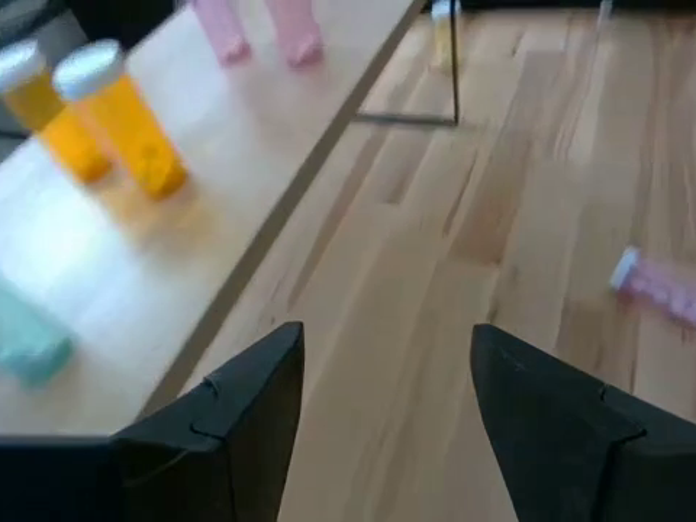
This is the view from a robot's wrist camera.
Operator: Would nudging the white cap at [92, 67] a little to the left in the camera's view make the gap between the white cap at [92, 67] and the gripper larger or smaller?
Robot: larger
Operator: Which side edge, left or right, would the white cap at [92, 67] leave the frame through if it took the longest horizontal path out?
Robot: right
